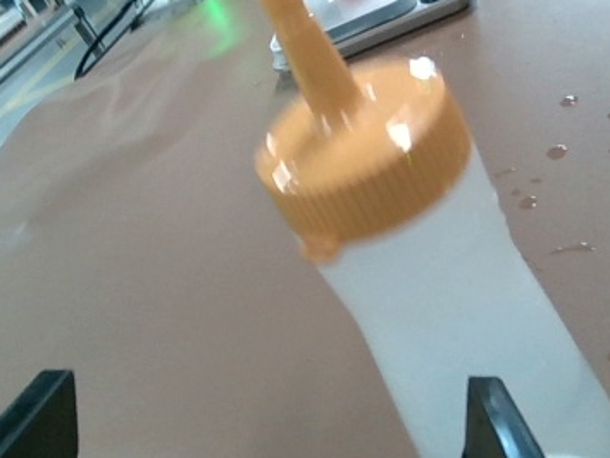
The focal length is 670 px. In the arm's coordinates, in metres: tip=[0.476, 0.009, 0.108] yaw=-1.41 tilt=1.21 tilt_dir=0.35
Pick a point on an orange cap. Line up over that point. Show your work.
Orange cap: at (373, 145)
Going straight down, the gripper lands: below the picture
Error right in the picture ≈ 0.048 m
Error up in the picture ≈ 0.015 m
Picture right, in the arm's axes = (cos(yaw), sin(yaw)) = (cos(-1.41), sin(-1.41)) = (0.160, -0.987)
Picture up, in the arm's axes = (-sin(yaw), cos(yaw)) = (0.987, 0.160)
Move = error right × picture right + error up × picture up = 0.048 × (0.160, -0.987) + 0.015 × (0.987, 0.160) = (0.022, -0.045) m
Target = tip + move = (0.476, 0.009) + (0.022, -0.045) = (0.498, -0.036) m
Length of the move = √(0.022² + (-0.045)²) = 0.050 m
Lined up before moving (within 0.02 m)? 0.050 ≥ 0.02, so no
